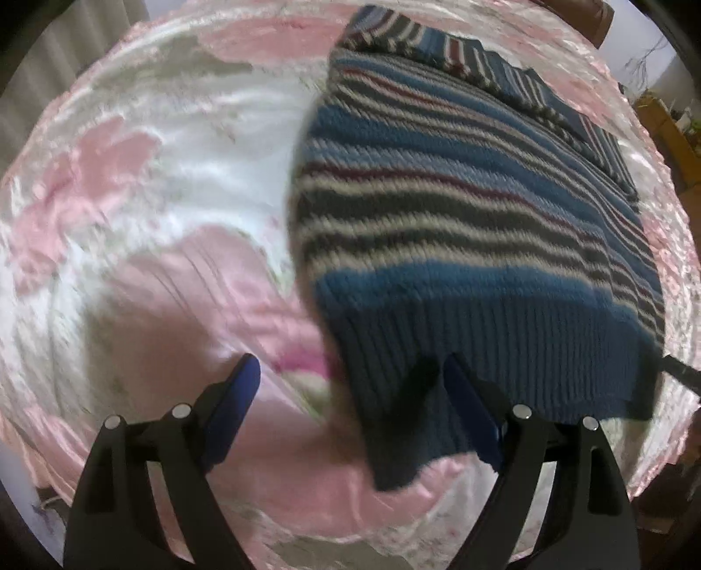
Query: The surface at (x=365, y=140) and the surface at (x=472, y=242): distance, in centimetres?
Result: Around 9.1 centimetres.
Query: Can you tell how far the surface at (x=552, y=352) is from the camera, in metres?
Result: Roughly 0.142 metres from the viewpoint.
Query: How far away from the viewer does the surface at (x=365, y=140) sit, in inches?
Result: It's about 6.0 inches away.
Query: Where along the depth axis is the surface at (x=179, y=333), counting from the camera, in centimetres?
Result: About 11.3 centimetres from the camera.
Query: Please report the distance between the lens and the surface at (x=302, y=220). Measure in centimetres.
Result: About 13.3 centimetres.
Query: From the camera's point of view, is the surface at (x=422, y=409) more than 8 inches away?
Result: No
